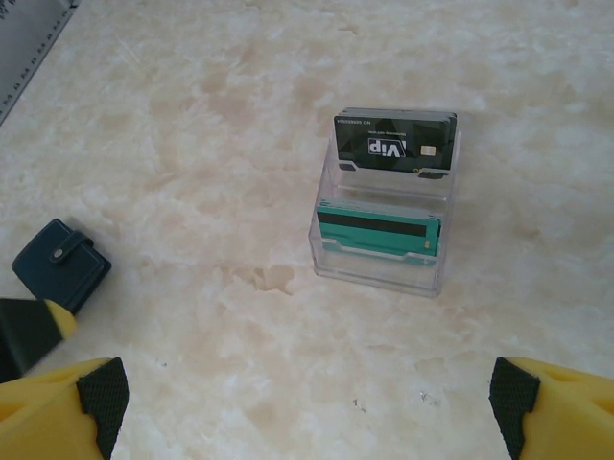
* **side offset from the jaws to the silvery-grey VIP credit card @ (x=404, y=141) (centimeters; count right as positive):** +7.6
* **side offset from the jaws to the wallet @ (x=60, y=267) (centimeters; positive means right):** -26.2
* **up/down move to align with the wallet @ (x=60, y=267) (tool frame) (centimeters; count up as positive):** -13.4
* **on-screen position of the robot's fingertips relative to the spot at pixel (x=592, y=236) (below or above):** below
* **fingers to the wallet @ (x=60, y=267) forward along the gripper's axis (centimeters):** 27.6
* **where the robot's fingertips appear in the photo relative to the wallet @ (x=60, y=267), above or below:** below
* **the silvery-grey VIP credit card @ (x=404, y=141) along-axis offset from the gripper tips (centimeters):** 22.7
